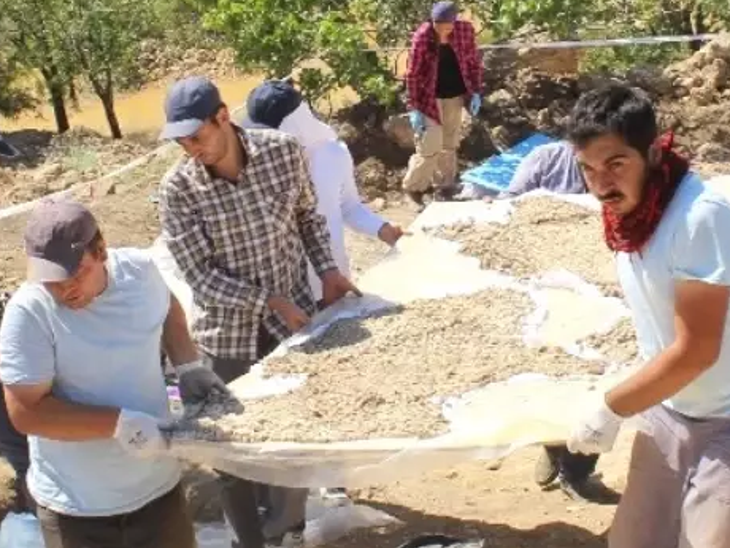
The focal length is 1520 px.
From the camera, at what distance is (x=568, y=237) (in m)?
5.26

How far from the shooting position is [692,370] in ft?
10.9

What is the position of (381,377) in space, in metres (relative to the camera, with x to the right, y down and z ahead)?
(0.05, 0.29, 4.26)

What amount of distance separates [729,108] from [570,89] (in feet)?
5.04

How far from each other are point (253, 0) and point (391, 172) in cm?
185

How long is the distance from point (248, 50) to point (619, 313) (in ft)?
28.6

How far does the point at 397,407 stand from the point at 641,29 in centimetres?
1500

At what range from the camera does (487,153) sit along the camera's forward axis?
41.8ft

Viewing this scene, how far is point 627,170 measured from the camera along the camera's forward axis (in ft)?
10.8

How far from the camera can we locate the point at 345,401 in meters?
4.10

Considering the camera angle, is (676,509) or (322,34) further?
(322,34)

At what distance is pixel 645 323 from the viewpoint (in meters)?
3.52

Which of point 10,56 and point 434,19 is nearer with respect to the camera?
point 434,19

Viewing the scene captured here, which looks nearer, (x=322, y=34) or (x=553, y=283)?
(x=553, y=283)

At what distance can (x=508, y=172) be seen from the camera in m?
11.0

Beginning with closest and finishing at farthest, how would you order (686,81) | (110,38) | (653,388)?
(653,388), (686,81), (110,38)

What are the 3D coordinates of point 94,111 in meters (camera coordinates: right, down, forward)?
(-4.47, -2.68, 25.13)

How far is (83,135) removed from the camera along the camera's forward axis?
1707cm

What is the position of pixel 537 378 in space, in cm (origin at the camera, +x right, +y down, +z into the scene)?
(47, 29, 417)

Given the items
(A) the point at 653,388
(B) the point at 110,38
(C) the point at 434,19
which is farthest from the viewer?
(B) the point at 110,38

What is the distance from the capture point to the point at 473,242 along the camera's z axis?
17.4 feet

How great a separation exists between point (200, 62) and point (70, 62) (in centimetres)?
632

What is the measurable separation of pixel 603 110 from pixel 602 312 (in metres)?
1.40
